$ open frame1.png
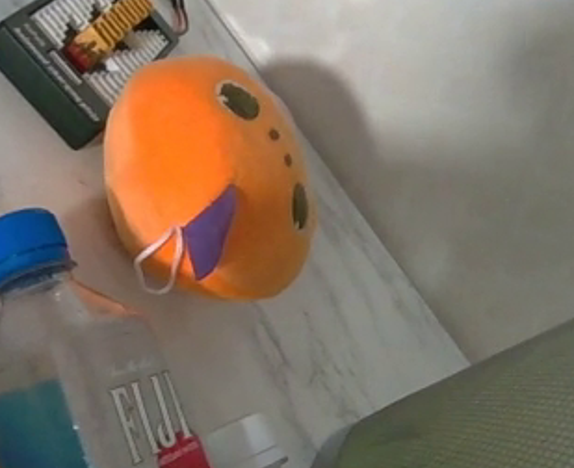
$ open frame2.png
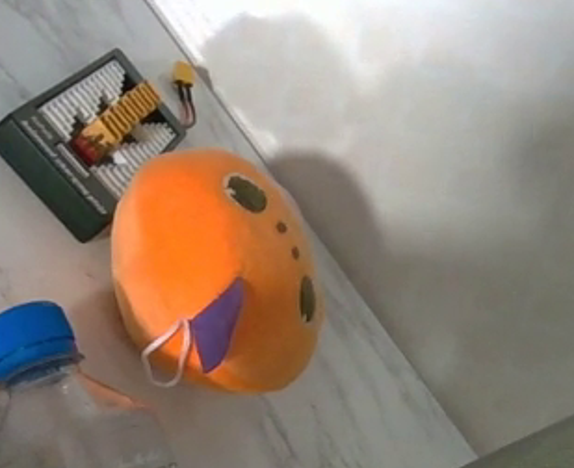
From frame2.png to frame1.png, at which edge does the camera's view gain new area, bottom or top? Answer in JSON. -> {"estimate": "bottom"}
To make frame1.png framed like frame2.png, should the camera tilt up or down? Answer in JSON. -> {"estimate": "up"}
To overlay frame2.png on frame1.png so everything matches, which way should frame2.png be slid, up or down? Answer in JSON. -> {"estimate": "up"}
